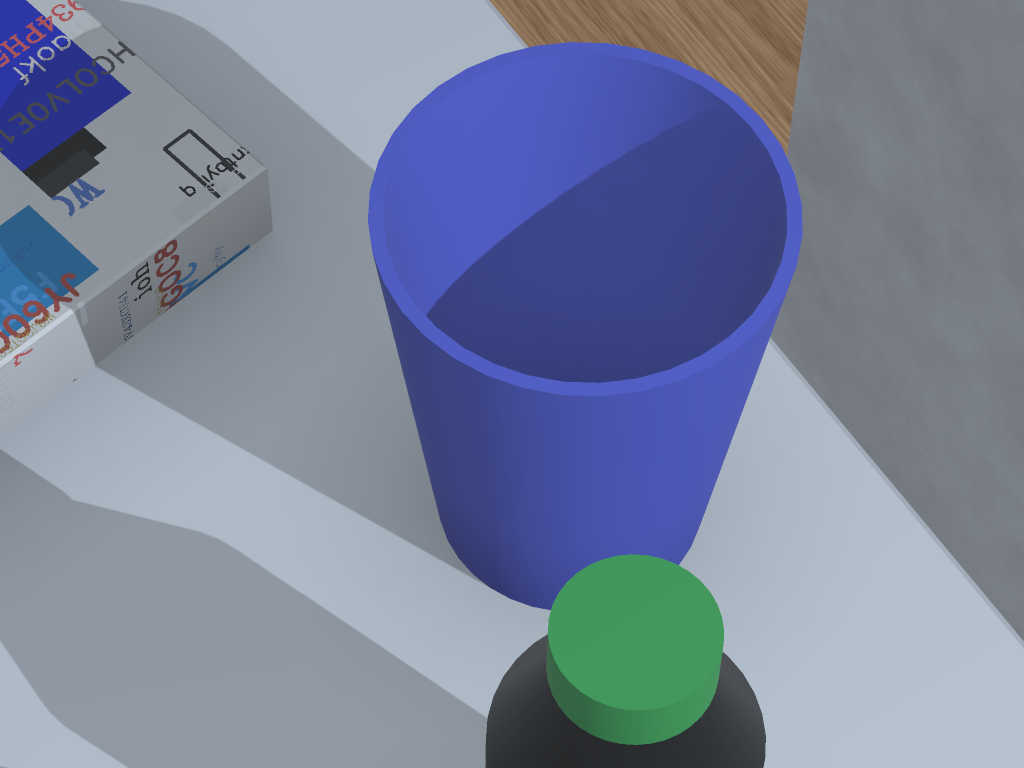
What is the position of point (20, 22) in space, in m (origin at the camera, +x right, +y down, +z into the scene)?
(-0.115, -0.084, 0.752)

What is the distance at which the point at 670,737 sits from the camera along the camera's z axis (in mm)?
550

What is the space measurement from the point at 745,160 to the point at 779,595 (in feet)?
0.357

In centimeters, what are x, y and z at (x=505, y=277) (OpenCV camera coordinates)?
(-0.1, -2.3, 69.2)

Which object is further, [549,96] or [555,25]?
[555,25]

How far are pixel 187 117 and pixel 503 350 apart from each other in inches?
3.71

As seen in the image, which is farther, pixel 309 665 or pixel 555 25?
pixel 555 25

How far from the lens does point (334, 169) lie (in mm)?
762

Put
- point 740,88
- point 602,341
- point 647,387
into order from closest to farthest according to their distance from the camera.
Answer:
point 647,387
point 602,341
point 740,88

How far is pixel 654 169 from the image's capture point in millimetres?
666

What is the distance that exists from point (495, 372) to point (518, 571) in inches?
3.57

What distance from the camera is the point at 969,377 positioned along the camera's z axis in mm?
1444

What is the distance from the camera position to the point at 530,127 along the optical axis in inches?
25.97

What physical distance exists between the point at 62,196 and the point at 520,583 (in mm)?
138

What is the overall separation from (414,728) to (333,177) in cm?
14.6

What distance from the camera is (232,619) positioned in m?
0.697

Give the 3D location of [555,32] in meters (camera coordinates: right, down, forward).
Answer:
(0.025, -0.205, 1.880)

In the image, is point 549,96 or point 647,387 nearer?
point 647,387

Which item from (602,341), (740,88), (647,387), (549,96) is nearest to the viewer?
(647,387)

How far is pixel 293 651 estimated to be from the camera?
2.273 ft

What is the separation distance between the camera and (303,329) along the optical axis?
0.738m

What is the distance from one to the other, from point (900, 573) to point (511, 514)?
0.098m

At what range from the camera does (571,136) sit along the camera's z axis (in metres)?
0.664
